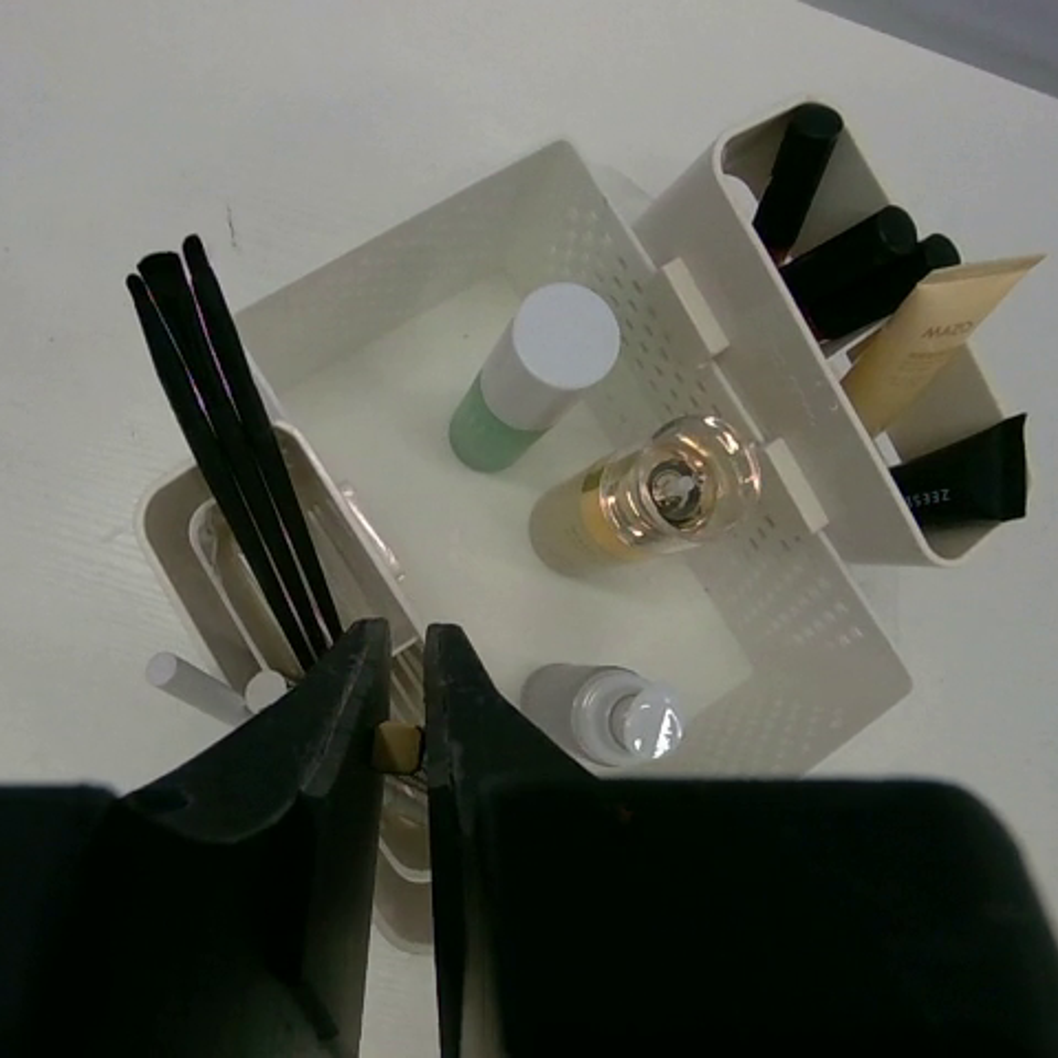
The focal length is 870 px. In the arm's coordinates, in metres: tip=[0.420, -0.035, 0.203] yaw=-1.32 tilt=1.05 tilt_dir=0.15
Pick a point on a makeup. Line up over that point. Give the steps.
Makeup: at (898, 362)
Where the gripper would land: (343, 662)
Gap right in the picture: about 0.134 m
Gap up in the picture: about 0.075 m
Picture right, in the arm's axes = (cos(yaw), sin(yaw)) = (cos(-1.32), sin(-1.32)) = (0.248, -0.969)
Picture up, in the arm's axes = (-sin(yaw), cos(yaw)) = (0.969, 0.248)
Move = gap right * picture right + gap up * picture up = 0.134 * (0.248, -0.969) + 0.075 * (0.969, 0.248) = (0.106, -0.111) m
New position = tip + move = (0.420, -0.035) + (0.106, -0.111) = (0.526, -0.146) m
Distance to move = sqrt(0.106^2 + (-0.111)^2) = 0.153 m
Lined up before moving (within 0.02 m)? 0.153 >= 0.02, so no
